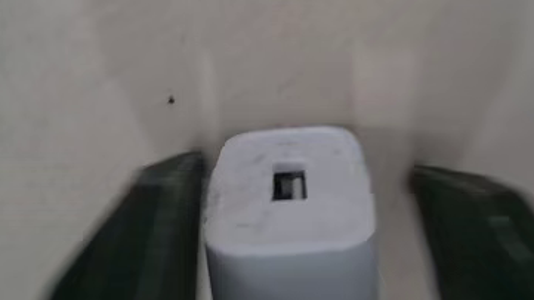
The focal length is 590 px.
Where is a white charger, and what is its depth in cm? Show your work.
Pixel: (290, 200)
Edges: (214, 296), (376, 290)
Size in pixels = sqrt((376 - 214)**2 + (296 - 290)**2) = 162 px
Physical size ~ 2.3 cm
Depth = focal length * physical size / size in pixels = 590 * 2.3 / 162 = 8.4 cm
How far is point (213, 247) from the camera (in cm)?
7.9
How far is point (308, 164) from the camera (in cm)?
9.2
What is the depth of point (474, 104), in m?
0.10
